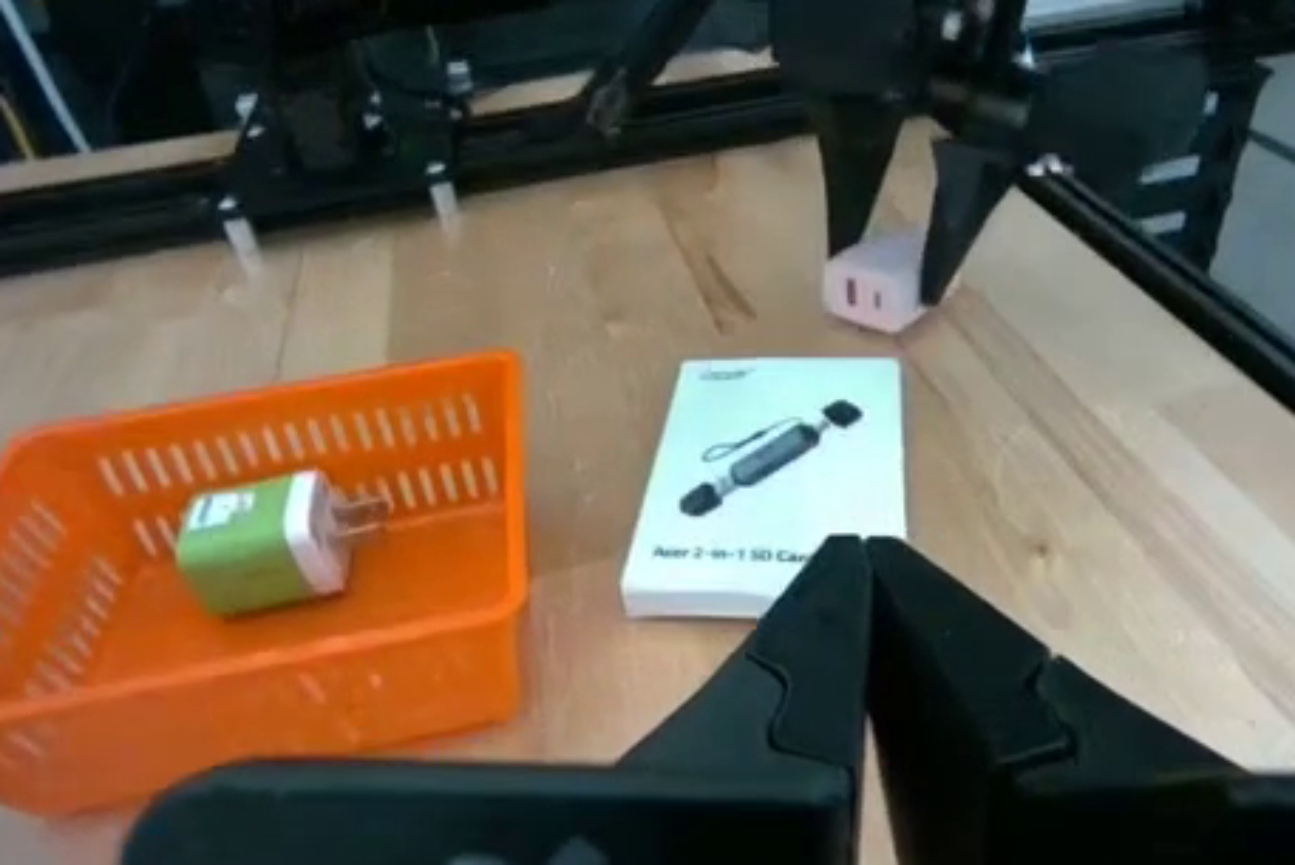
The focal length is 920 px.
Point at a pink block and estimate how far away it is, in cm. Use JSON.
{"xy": [865, 287], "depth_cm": 38.3}
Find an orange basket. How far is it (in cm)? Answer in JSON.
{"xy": [29, 602], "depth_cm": 25.7}
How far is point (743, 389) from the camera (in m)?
0.34
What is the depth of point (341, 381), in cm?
28.9
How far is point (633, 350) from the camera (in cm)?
39.6
